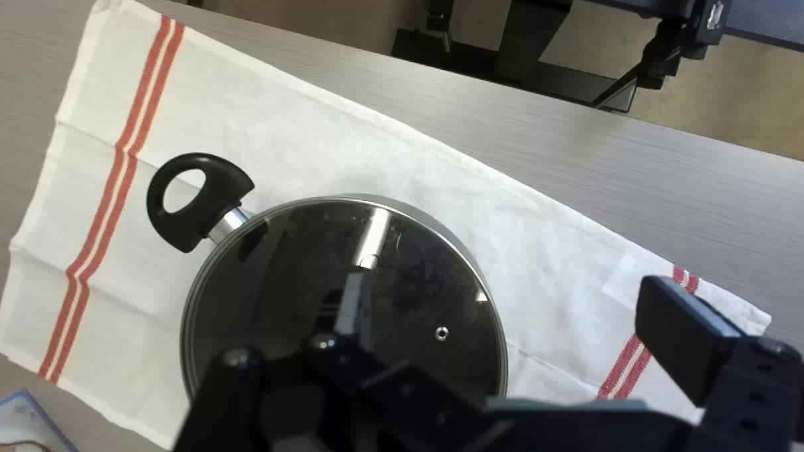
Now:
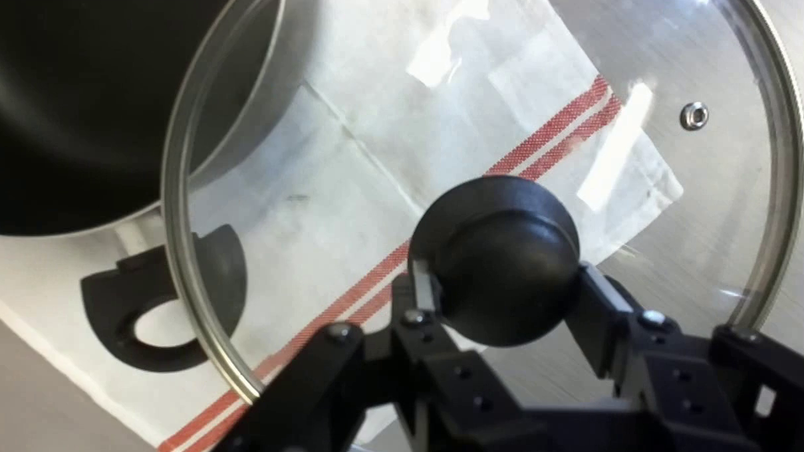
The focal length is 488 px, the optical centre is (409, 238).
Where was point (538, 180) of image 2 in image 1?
hidden
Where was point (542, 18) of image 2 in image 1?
[622, 247]
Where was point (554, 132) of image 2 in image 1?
hidden
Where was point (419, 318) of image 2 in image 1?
on the gripper
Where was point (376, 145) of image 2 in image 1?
[544, 355]
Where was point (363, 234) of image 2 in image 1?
hidden
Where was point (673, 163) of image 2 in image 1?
[752, 299]
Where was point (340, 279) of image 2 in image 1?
hidden
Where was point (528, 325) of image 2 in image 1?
moved
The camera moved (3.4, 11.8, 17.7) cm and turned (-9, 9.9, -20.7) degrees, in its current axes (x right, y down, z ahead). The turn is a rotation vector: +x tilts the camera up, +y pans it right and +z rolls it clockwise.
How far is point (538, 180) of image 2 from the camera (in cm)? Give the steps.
Same point in image 1: hidden, so can't triangulate
Depth by eye ≈ 30.6 cm
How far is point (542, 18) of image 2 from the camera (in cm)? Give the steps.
Same point in image 1: (622, 247)
Lens distortion: small
Corrected for the turn = (622, 247) rotated by (9, -9.9, 20.7) degrees = (527, 229)
Disparity in y = 229 - 18 = 211 px
Pixels from centre = 229 - 238 = -9 px
Depth = (focal length × move down - pixels from centre × move ahead) / disparity = (488 × 11.8 - (-9) × 17.7) / 211 = (5758.4 - (-159.3)) / 211 = 5917.7 / 211 = 28.0 cm
